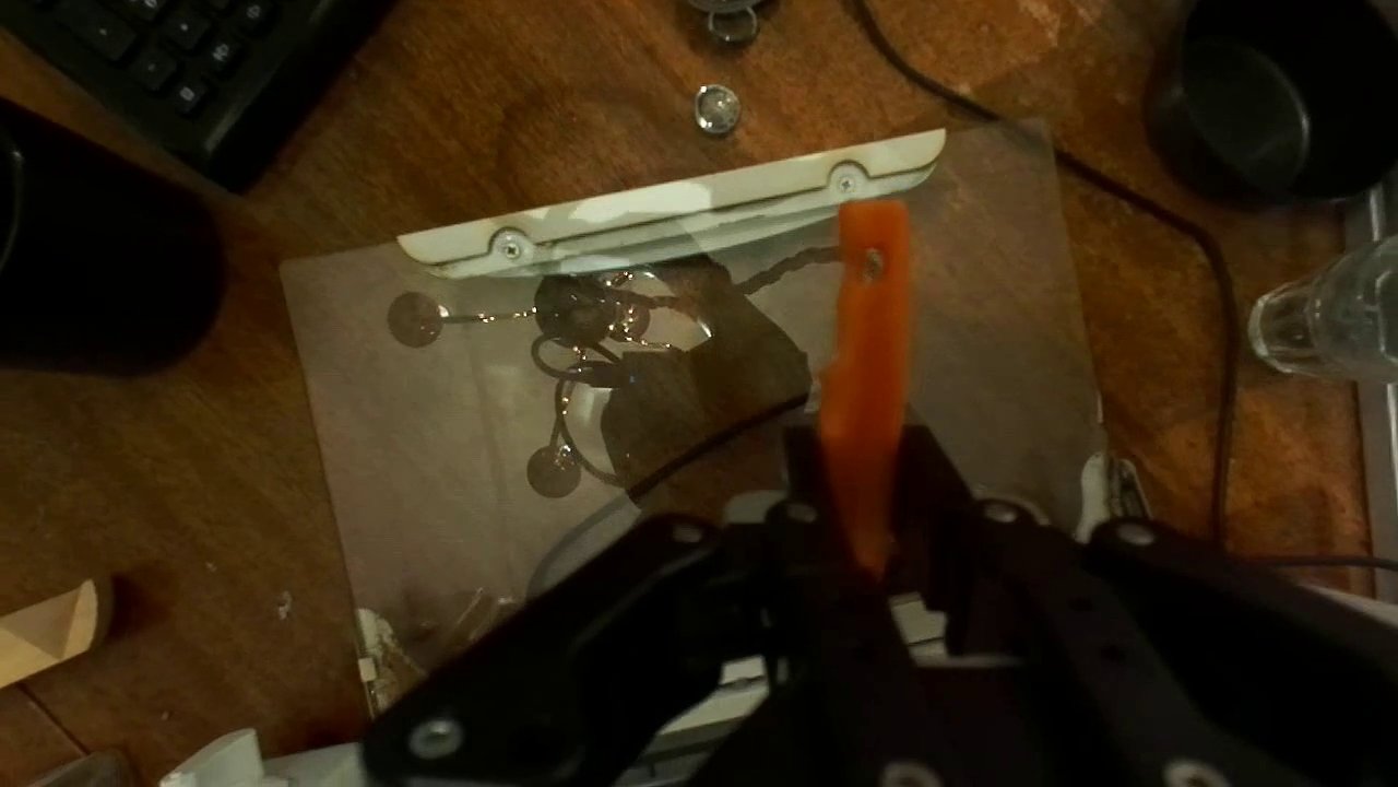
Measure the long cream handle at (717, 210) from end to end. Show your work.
Actual size ≈ 18.2 cm
Edge pixels: (426, 268), (935, 168)
Size in pixels = sqrt((935 - 426)^2 + (268 - 168)^2) = 519 px
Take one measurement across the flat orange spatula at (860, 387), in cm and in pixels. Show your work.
Actual size ≈ 1.6 cm
Edge pixels: (820, 384), (906, 391)
Size in pixels = sqrt((906 - 820)^2 + (391 - 384)^2) = 86 px
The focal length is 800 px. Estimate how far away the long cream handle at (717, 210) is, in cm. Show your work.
Depth = focal length * actual size / size in pixels = 800 * 18.2 / 519 = 28.1 cm
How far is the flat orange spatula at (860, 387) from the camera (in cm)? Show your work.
Depth = focal length * actual size / size in pixels = 800 * 1.6 / 86 = 14.9 cm
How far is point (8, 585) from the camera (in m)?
0.302
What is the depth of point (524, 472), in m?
0.310
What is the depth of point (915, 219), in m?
0.320
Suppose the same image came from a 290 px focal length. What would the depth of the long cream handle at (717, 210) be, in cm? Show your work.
Depth = focal length * actual size / size in pixels = 290 * 18.2 / 519 = 10.2 cm
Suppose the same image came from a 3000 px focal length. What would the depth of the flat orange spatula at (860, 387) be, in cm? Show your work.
Depth = focal length * actual size / size in pixels = 3000 * 1.6 / 86 = 55.8 cm
